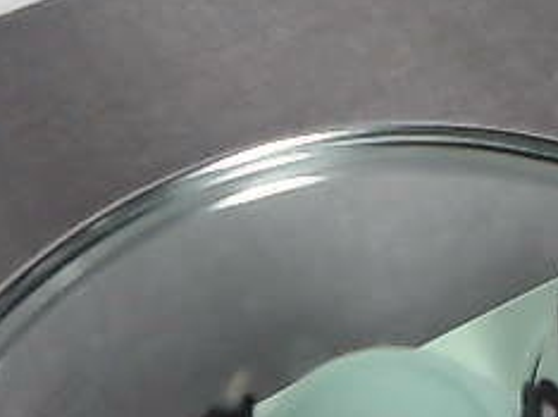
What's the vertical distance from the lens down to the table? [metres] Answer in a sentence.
The camera is at 0.440 metres.
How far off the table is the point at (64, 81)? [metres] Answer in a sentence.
It's 0.000 metres up.
